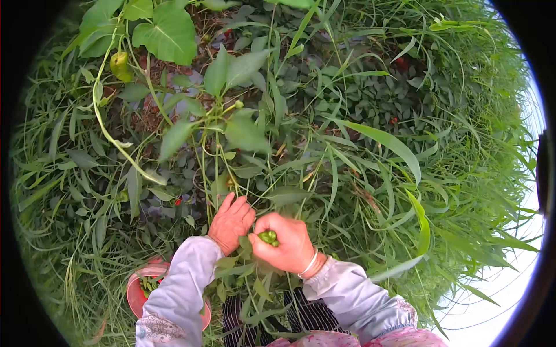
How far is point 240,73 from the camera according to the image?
16.3 cm

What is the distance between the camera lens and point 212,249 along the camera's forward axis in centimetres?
31.1

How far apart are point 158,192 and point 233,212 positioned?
24.8 centimetres

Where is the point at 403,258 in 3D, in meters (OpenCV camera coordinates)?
(0.317, 0.218, 0.333)

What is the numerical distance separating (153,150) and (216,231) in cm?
35.1

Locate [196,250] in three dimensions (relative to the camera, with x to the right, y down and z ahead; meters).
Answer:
(-0.164, 0.152, 0.299)

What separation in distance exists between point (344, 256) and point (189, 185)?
1.727 feet

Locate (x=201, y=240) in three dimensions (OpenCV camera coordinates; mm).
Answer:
(-155, 132, 310)

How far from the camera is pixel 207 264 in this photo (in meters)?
0.291

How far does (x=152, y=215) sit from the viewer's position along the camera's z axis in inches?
21.51

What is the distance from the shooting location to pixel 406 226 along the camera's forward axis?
1.250 feet

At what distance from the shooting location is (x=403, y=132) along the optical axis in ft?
1.443

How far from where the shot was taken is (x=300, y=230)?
0.791ft

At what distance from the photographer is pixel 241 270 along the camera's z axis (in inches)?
11.99

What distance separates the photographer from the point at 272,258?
0.234m
